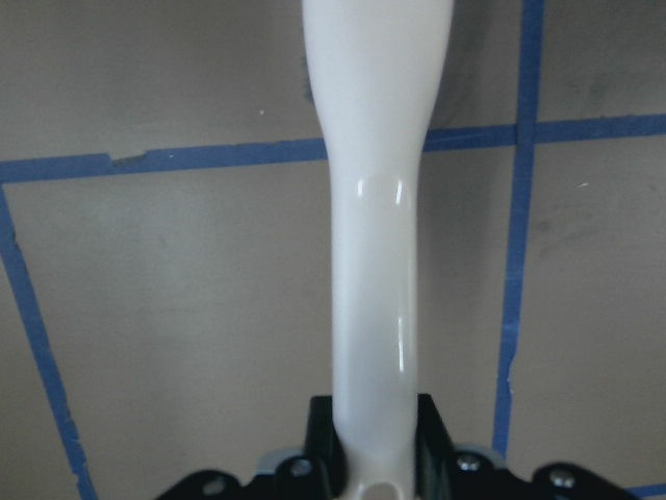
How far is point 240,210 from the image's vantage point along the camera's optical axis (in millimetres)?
228

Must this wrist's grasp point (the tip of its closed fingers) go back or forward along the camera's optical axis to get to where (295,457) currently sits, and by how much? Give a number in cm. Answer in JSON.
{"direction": "back", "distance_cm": 4.5}

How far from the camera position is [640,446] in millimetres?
304

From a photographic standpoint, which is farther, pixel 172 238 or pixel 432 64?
pixel 172 238

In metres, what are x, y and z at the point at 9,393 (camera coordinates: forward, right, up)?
(0.253, -0.174, -0.077)

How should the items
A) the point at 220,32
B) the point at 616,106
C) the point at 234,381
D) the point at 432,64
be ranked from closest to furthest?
1. the point at 432,64
2. the point at 220,32
3. the point at 616,106
4. the point at 234,381

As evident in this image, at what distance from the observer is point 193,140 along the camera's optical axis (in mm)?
215

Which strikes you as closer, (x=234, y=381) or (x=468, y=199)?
(x=468, y=199)

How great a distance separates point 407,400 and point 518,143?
5.94 inches

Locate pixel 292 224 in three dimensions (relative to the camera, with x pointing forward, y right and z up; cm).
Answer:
(23.3, -2.2, 1.1)

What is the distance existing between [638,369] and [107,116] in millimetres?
314

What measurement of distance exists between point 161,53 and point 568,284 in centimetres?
22.9

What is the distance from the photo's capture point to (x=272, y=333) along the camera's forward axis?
0.253 m

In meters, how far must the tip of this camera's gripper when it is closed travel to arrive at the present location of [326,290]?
0.097

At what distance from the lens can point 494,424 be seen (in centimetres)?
28.7

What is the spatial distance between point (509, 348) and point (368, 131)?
7.63 inches

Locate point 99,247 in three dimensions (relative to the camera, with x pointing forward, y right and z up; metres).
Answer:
(0.229, -0.114, 0.000)

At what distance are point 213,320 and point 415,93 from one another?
0.560 ft

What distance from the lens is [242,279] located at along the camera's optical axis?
24.1cm

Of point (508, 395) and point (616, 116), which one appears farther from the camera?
point (508, 395)

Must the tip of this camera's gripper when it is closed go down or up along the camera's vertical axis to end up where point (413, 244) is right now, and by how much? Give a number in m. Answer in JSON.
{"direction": "up", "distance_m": 0.061}

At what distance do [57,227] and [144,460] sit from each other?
0.143 metres

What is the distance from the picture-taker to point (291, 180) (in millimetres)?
225

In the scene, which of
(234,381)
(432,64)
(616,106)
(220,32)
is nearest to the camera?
(432,64)

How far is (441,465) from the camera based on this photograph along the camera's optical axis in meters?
0.117

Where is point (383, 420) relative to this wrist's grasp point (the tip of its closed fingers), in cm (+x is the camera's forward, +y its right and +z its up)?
(-3.5, 0.1, 1.5)

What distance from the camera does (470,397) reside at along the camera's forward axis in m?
0.279
